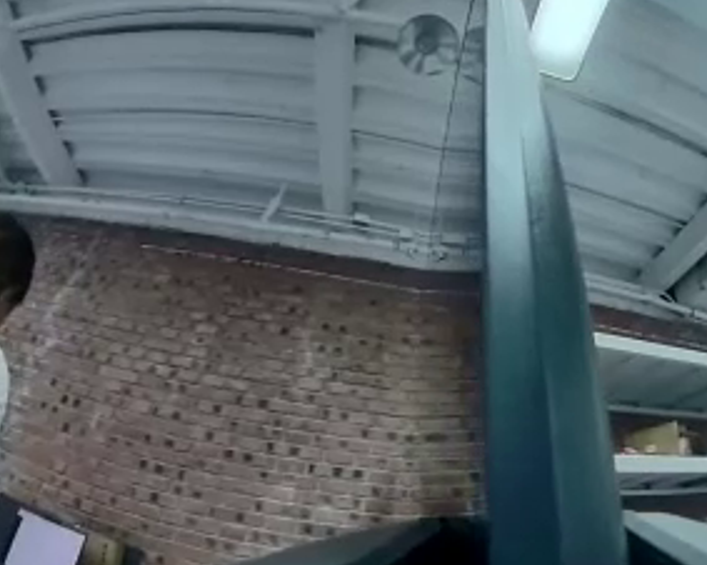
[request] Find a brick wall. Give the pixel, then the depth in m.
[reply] [223, 378], 1.7 metres
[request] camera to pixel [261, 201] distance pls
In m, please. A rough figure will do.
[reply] 2.4 metres
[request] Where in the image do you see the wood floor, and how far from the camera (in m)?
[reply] not in frame
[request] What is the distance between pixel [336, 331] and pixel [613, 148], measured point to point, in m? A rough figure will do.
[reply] 1.6 metres
